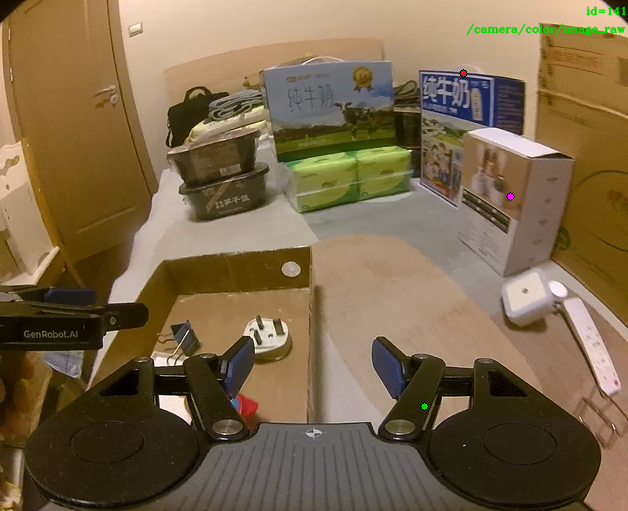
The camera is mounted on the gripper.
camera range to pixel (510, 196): 31 centimetres
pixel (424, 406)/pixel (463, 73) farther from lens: pixel (463, 73)
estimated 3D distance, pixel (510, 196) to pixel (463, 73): 26 centimetres
